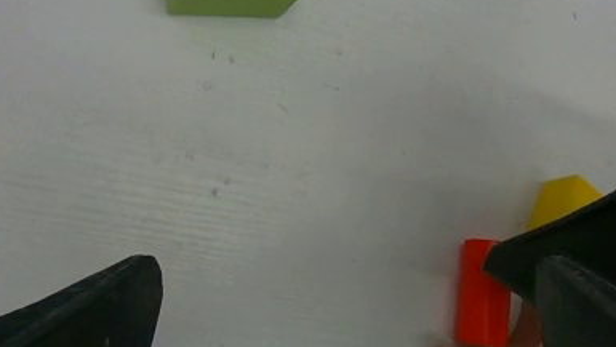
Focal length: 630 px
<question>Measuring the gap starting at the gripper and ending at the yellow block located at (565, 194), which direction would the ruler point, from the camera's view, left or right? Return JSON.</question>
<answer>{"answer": "right"}</answer>
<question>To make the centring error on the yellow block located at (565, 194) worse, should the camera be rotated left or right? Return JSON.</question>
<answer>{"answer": "left"}</answer>
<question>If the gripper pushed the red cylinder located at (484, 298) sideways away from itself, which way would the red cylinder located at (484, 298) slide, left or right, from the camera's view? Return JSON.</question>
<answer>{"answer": "right"}</answer>
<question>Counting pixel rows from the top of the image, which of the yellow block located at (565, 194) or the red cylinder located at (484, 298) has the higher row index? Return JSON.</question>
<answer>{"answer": "the red cylinder"}</answer>
